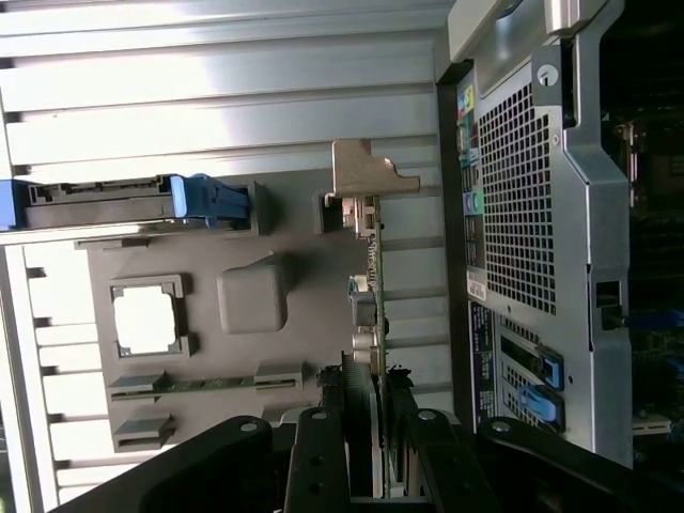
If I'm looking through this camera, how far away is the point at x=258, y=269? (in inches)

7.4 inches or so.

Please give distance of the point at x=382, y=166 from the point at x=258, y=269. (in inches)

~3.3 inches

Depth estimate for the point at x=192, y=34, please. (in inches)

I'd say 12.5 inches.

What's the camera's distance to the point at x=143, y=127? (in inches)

Maybe 12.7 inches.

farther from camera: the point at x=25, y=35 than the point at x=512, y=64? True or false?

True

